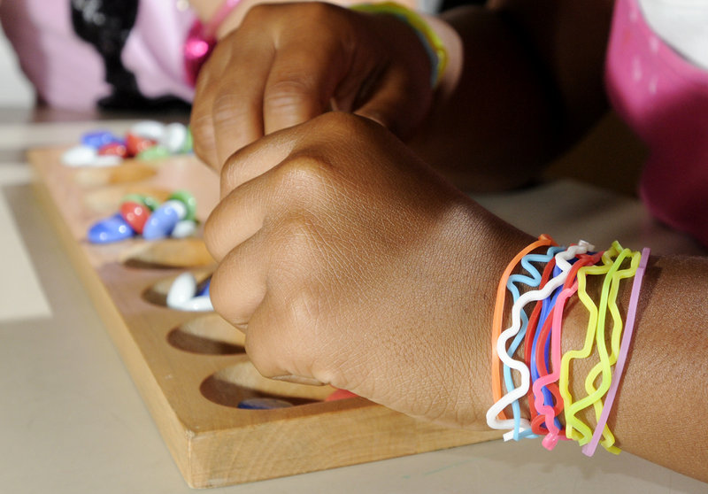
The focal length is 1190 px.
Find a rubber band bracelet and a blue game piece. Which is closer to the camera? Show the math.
Rubber band bracelet: pixel (621, 353), depth ≈ 27.4 cm
Blue game piece: pixel (264, 404), depth ≈ 32.9 cm
Comparison: 27.4 < 32.9
Closer: rubber band bracelet
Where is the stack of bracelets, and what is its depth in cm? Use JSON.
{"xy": [547, 342], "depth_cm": 27.8}
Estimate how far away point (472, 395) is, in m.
0.28
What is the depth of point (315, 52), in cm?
36.8
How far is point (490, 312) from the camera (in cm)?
28.6
